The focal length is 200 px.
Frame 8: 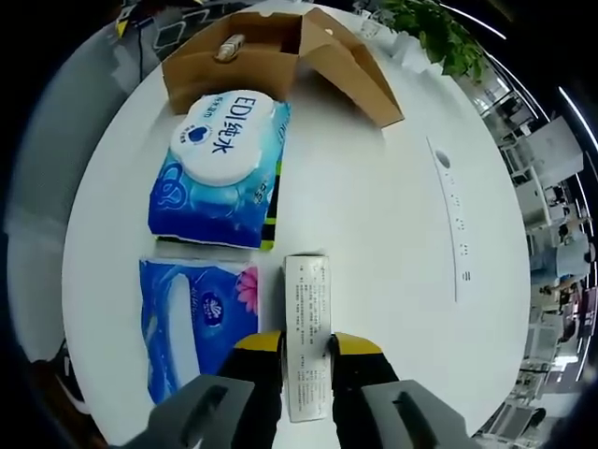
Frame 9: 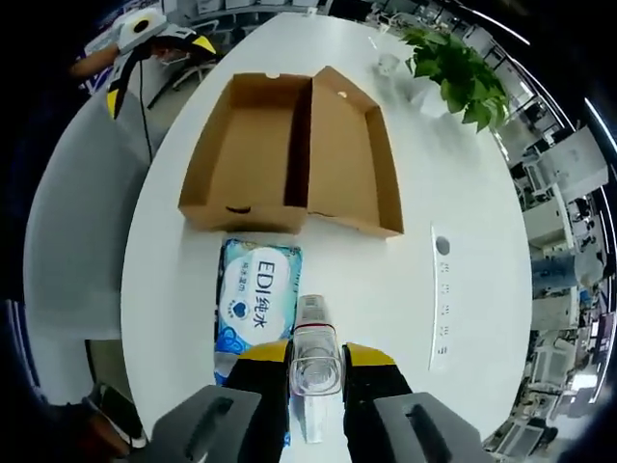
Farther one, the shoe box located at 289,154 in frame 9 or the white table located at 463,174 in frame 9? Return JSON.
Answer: {"estimate": "white table"}
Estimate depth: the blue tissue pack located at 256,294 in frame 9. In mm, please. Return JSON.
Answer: {"estimate_mm": 210}
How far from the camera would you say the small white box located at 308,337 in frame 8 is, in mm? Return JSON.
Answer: {"estimate_mm": 105}
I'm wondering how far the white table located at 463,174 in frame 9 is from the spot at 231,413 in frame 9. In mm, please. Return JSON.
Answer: {"estimate_mm": 641}
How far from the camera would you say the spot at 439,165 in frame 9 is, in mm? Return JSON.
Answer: {"estimate_mm": 416}
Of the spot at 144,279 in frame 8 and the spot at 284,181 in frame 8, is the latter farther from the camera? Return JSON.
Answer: {"estimate": true}
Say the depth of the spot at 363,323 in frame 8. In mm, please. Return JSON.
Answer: {"estimate_mm": 182}
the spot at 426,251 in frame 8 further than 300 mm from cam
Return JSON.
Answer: {"estimate": false}
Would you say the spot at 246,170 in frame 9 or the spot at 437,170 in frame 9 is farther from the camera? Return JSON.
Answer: {"estimate": "spot at 437,170 in frame 9"}
